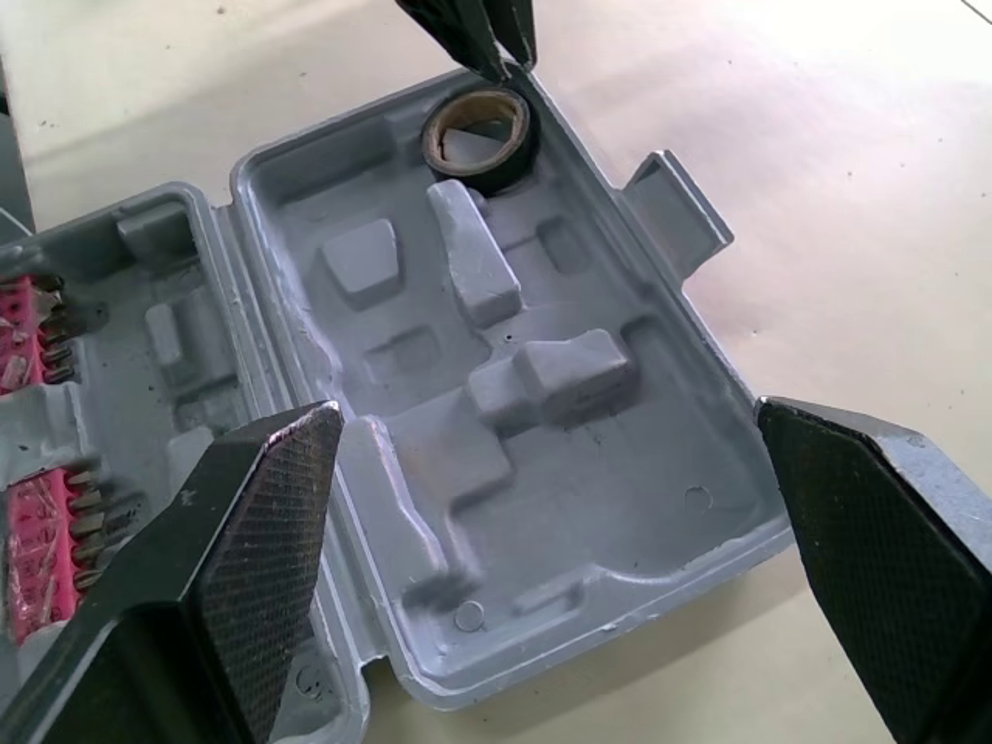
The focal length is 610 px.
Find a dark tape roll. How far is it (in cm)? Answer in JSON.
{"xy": [484, 104], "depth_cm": 22.7}
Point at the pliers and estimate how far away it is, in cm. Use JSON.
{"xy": [470, 30], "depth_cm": 17.7}
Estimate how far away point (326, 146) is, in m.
0.226
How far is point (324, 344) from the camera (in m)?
0.204
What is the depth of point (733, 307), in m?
0.204
